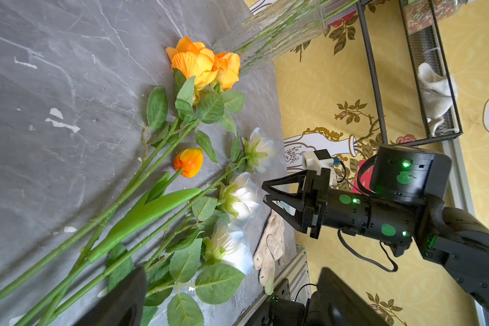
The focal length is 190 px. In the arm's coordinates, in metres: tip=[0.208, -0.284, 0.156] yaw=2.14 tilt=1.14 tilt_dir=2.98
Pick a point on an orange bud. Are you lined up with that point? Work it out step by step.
Orange bud: pixel (188, 160)
Spot straight below the gripper: (108, 256)
Offset right in the picture ~ 0.081 m
Offset up in the picture ~ 0.101 m
Picture right, in the arm's axes = (cos(yaw), sin(yaw)) = (cos(2.14), sin(2.14)) = (-0.539, 0.842)
Picture up, in the arm's axes = (-sin(yaw), cos(yaw)) = (-0.842, -0.539)
Move = offset right * picture right + offset up * picture up = 0.081 * (-0.539, 0.842) + 0.101 * (-0.842, -0.539) = (-0.129, 0.014) m
Target = tip + move = (0.208, -0.284) + (-0.129, 0.014) = (0.079, -0.270) m
Distance to move = sqrt((-0.129)**2 + 0.014**2) = 0.130 m
Lined up (within 0.02 m)? 0.130 >= 0.02, so no
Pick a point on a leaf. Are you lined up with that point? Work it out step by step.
Leaf: pixel (219, 279)
Spot straight below the gripper: (108, 256)
Offset right in the picture ~ 0.116 m
Offset up in the picture ~ -0.034 m
Picture right, in the arm's axes = (cos(yaw), sin(yaw)) = (cos(2.14), sin(2.14)) = (-0.539, 0.842)
Picture up, in the arm's axes = (-sin(yaw), cos(yaw)) = (-0.842, -0.539)
Move = offset right * picture right + offset up * picture up = 0.116 * (-0.539, 0.842) + (-0.034) * (-0.842, -0.539) = (-0.034, 0.116) m
Target = tip + move = (0.208, -0.284) + (-0.034, 0.116) = (0.174, -0.168) m
Distance to move = sqrt((-0.034)**2 + 0.116**2) = 0.121 m
Lined up (within 0.02 m)? 0.121 >= 0.02, so no
